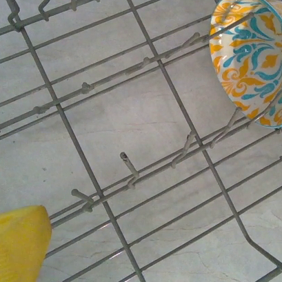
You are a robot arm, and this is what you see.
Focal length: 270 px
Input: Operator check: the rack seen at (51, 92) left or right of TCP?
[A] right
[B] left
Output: [B] left
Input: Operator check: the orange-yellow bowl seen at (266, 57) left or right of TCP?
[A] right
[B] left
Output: [A] right
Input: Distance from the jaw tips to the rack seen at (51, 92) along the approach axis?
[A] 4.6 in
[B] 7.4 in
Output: [B] 7.4 in
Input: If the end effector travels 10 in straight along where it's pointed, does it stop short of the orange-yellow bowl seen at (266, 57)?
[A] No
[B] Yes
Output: [A] No
